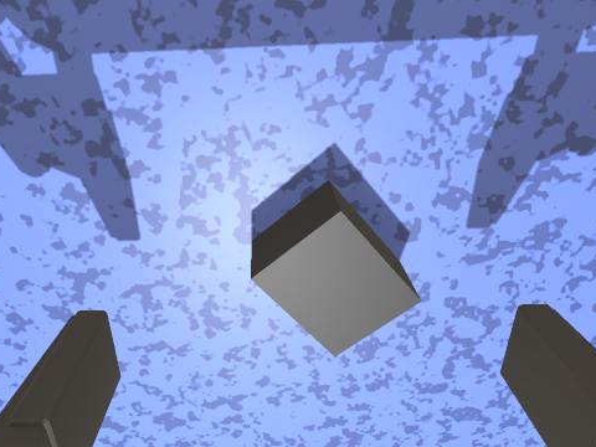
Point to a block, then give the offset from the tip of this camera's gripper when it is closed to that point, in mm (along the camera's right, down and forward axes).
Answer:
[330,271], offset (6, -16, 12)

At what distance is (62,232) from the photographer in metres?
0.130

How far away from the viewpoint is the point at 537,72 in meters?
0.121

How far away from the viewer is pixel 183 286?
142 millimetres

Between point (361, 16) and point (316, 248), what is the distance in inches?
2.31

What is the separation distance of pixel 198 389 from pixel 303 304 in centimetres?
6.9

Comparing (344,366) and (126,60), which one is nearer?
(126,60)

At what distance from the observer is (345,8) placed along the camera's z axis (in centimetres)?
11.0

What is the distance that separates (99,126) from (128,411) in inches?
4.37

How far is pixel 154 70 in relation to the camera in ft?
0.367

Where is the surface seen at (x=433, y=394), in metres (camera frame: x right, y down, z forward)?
(0.051, 0.065, 0.172)

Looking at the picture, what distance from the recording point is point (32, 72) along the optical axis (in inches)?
4.30

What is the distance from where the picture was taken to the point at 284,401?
16.9cm

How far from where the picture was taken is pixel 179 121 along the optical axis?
0.388ft

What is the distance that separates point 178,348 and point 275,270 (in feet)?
0.199

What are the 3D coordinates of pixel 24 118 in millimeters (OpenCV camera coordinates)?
(-74, -28, 114)
